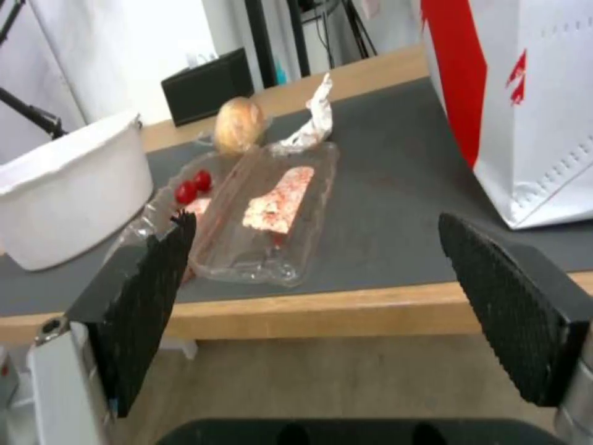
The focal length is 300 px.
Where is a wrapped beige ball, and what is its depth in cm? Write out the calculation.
Pixel: (238, 124)
Edge pixels: (213, 141), (262, 110)
Size in pixels = √((262 − 213)² + (141 − 110)²) = 58 px
Actual size ≈ 8.9 cm
Depth = focal length × actual size ÷ size in pixels = 300 × 8.9 ÷ 58 = 46.0 cm
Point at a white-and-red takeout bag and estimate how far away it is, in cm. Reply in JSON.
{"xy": [531, 93], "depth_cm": 18.1}
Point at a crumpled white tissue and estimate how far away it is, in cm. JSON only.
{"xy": [312, 120], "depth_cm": 47.7}
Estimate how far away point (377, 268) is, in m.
0.23
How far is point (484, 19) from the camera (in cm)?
18.5
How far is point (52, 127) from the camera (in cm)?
82.5
